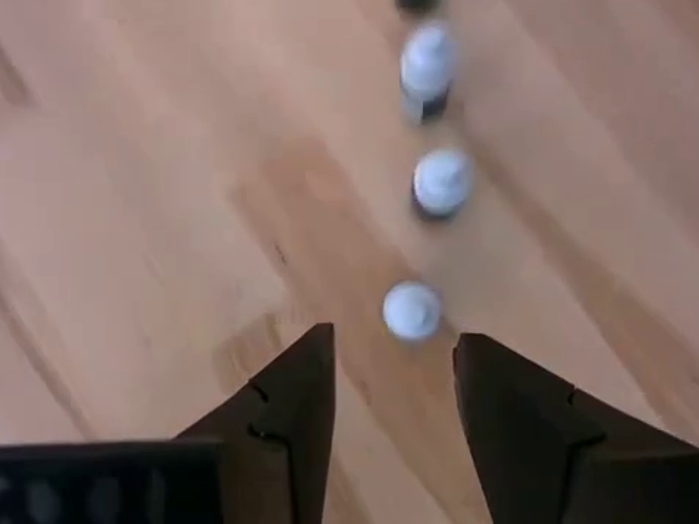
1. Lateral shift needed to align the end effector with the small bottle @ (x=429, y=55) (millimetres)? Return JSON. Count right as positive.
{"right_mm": 12}
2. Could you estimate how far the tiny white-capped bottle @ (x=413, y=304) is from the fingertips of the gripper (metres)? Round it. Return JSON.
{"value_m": 0.03}
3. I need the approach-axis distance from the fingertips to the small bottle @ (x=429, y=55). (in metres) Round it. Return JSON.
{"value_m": 0.06}
